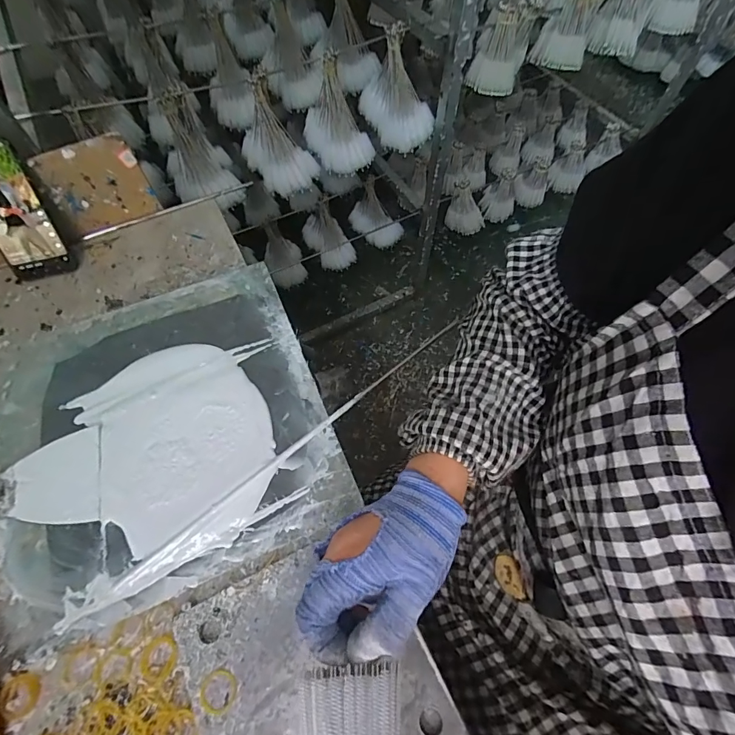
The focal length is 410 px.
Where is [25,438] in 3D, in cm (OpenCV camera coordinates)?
(-36.9, 7.7, 44.0)

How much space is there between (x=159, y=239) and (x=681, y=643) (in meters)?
0.67

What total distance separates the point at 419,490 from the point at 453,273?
120.7 centimetres

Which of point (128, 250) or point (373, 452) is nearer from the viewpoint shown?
point (128, 250)

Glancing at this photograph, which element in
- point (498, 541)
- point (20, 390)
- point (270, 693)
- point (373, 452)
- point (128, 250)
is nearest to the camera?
point (270, 693)

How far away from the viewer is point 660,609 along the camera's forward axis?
0.715 ft

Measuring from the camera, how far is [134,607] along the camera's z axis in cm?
36.4

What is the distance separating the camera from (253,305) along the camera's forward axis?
51.7cm

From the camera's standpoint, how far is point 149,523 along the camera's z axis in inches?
15.52

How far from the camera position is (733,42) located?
1378 millimetres

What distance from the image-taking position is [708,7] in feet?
2.83

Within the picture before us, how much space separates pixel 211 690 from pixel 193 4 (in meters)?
1.19

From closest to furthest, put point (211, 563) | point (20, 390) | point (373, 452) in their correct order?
1. point (211, 563)
2. point (20, 390)
3. point (373, 452)

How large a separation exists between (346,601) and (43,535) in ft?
1.09

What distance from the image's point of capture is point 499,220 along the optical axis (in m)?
1.20

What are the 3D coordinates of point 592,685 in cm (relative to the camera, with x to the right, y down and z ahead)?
(19.6, 27.7, 35.5)

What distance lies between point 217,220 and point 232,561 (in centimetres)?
45.1

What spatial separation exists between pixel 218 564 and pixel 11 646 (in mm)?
178

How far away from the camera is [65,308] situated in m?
0.52

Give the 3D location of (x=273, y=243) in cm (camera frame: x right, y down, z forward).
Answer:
(-25.4, -33.6, 110.5)

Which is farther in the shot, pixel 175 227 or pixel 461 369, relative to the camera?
pixel 175 227

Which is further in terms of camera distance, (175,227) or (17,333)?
(175,227)

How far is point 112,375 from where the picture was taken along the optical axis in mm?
471
